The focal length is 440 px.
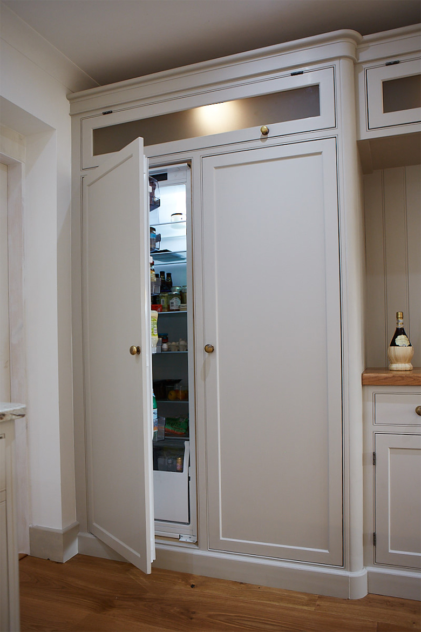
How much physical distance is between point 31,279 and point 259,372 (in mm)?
1323

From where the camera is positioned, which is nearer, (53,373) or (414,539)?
(414,539)

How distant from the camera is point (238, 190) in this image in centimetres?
211

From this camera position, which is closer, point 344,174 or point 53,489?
point 344,174

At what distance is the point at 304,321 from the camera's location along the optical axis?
2002 millimetres

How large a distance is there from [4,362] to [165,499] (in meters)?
1.13

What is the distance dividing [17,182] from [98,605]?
210 centimetres

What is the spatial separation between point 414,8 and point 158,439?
239 cm

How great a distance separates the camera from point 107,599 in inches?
77.3

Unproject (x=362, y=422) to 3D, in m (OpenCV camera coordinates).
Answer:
(0.68, 0.47, 1.98)

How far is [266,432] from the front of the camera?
2.06m

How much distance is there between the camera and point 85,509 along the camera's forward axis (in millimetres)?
2379

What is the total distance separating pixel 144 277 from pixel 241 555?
1.37 metres

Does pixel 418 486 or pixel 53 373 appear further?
pixel 53 373

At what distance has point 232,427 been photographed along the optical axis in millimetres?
2107

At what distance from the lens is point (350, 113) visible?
6.40 ft

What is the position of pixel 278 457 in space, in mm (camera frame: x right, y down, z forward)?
(310, 649, 2037)

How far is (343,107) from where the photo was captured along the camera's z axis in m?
1.95

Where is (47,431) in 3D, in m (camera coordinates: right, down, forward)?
(-0.86, 0.61, 2.35)

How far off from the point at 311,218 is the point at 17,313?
1.61 metres

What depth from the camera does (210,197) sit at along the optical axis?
2.16 metres
